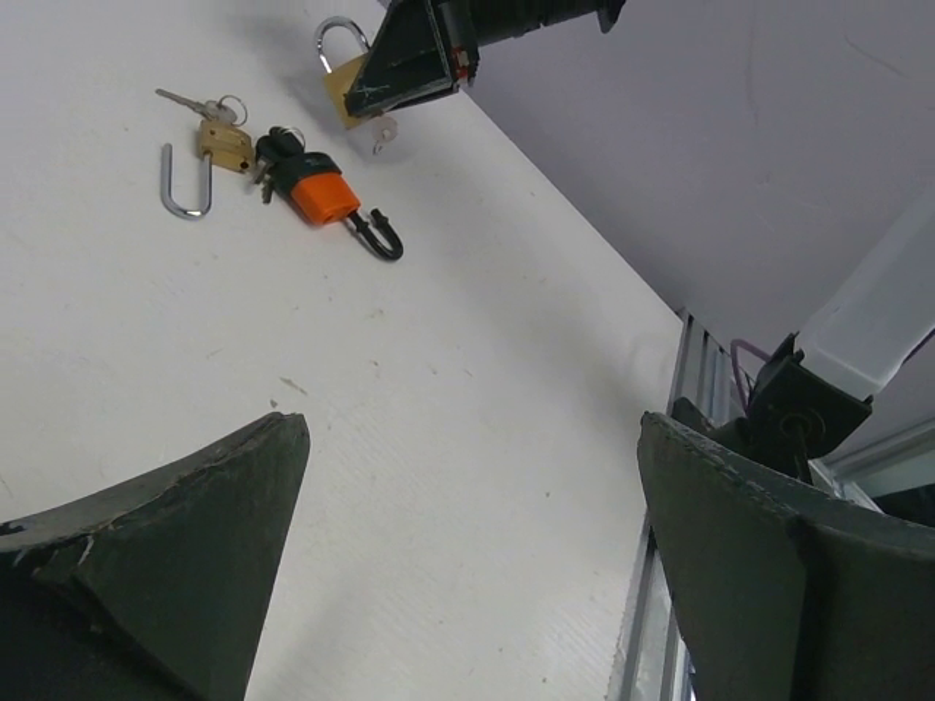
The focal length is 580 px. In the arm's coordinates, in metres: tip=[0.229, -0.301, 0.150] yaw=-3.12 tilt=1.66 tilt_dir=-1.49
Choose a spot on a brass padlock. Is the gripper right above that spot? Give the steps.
Brass padlock: at (228, 145)
Spot straight below the gripper: (268, 595)
Offset right in the image ≈ -0.100 m
Offset up in the image ≈ 0.234 m
Image right, in the arm's axes = (cos(yaw), sin(yaw)) = (cos(-3.12), sin(-3.12)) = (-1.000, -0.022)
Image up, in the arm's axes = (-sin(yaw), cos(yaw)) = (0.022, -1.000)
Move = offset right × image right + offset up × image up = -0.100 × (-1.000, -0.022) + 0.234 × (0.022, -1.000) = (0.105, -0.232) m
Target = tip + move = (0.229, -0.301) + (0.105, -0.232) = (0.334, -0.533) m
Distance to move = √(0.105² + (-0.232)²) = 0.255 m
Lined up (within 0.02 m)? 0.255 ≥ 0.02, so no
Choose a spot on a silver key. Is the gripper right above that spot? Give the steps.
Silver key: at (212, 110)
Spot straight below the gripper: (268, 595)
Offset right in the image ≈ -0.120 m
Offset up in the image ≈ 0.268 m
Image right, in the arm's axes = (cos(yaw), sin(yaw)) = (cos(-3.12), sin(-3.12)) = (-1.000, -0.022)
Image up, in the arm's axes = (-sin(yaw), cos(yaw)) = (0.022, -1.000)
Move = offset right × image right + offset up × image up = -0.120 × (-1.000, -0.022) + 0.268 × (0.022, -1.000) = (0.126, -0.265) m
Target = tip + move = (0.229, -0.301) + (0.126, -0.265) = (0.355, -0.566) m
Distance to move = √(0.126² + (-0.265)²) = 0.293 m
Lined up (within 0.02 m)? 0.293 ≥ 0.02, so no
